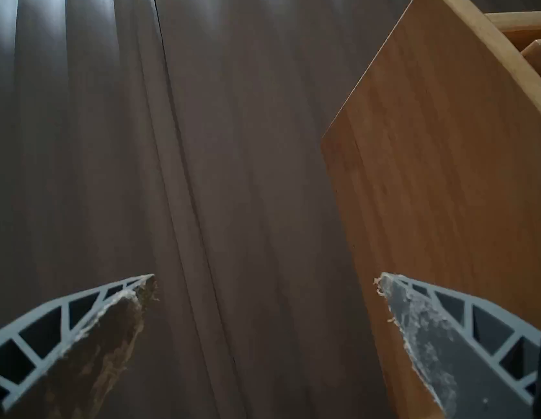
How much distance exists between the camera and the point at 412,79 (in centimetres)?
17.8

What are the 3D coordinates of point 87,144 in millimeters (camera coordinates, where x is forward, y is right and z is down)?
(948, -581, -202)

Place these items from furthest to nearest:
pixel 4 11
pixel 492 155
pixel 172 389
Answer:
pixel 4 11
pixel 172 389
pixel 492 155

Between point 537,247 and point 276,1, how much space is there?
123.0 centimetres

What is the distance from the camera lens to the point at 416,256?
23.1 centimetres

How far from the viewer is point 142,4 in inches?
40.16

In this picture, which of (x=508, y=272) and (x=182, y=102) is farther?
(x=182, y=102)

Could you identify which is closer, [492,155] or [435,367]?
[435,367]

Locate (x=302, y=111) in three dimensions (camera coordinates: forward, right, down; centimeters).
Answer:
(100.8, 10.7, -32.0)

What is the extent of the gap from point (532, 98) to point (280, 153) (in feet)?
2.948

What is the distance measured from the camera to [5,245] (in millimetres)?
911

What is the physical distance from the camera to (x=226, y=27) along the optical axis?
104.6cm

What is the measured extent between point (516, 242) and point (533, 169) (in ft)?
0.120

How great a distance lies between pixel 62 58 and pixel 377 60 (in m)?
1.219

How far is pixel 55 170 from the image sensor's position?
0.948m

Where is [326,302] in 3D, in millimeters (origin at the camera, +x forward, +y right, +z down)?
(915, 163, 273)

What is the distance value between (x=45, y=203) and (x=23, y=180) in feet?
0.406

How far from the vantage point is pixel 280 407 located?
2.866ft

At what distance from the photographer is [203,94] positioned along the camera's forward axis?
3.283 feet

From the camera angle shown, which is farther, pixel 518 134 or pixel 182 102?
pixel 182 102

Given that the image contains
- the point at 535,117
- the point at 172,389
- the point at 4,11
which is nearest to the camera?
the point at 535,117

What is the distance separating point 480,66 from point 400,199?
0.409ft

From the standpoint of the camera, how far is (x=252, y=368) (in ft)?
2.915
